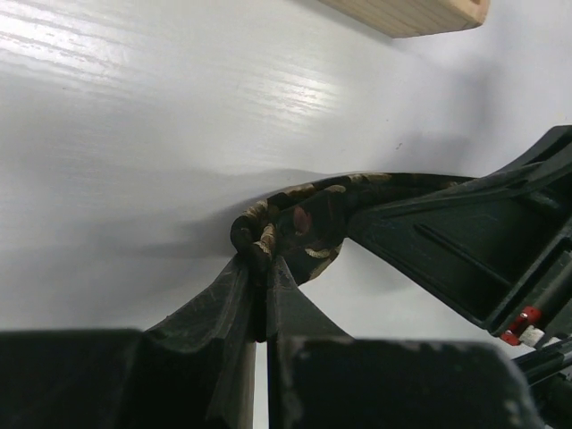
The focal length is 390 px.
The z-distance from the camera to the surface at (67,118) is 13.0 cm.
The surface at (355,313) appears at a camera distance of 24.6 cm.
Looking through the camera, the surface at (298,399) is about 3.0 cm away.
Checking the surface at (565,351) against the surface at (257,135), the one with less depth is the surface at (257,135).
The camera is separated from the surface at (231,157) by 17.0 cm.
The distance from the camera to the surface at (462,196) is 18.2 cm.
